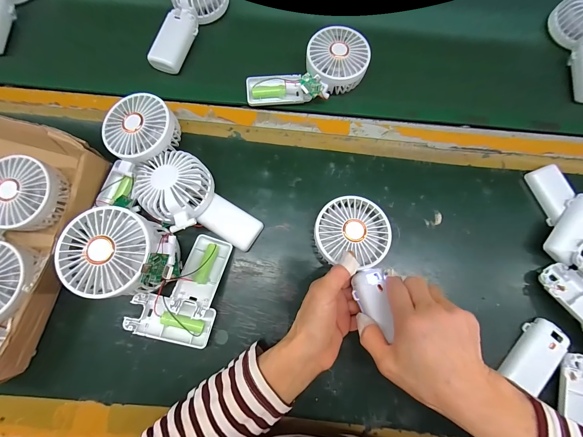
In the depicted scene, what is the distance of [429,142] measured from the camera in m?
0.374

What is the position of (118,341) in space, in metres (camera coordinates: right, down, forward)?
(-0.207, 0.148, 0.316)

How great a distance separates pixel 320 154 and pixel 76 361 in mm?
398

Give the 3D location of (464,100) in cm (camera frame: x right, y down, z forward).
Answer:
(34.7, -23.6, 53.0)

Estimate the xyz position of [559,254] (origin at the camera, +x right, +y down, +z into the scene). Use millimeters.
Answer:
(345, 46, 340)

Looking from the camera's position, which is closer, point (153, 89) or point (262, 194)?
point (262, 194)

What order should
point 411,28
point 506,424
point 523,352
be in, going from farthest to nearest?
1. point 411,28
2. point 523,352
3. point 506,424

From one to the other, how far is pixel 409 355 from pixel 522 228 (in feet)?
0.909

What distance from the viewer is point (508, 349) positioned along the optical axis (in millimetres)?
325

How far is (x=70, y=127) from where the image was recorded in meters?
0.372

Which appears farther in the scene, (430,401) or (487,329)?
(487,329)

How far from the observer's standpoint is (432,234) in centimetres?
35.3

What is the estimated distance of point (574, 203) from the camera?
1.139 feet

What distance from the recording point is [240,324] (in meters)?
0.324

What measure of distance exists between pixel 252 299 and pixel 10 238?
1.029 ft

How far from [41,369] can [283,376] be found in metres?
0.298

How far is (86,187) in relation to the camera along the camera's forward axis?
1.041 feet

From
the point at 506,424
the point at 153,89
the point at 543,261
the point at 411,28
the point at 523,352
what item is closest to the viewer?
the point at 506,424

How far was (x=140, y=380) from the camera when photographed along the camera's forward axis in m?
0.306

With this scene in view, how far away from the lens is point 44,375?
310 mm

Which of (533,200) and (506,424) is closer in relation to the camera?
(506,424)

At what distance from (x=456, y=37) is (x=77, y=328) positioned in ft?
2.633

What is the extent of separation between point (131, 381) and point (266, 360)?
0.179 metres
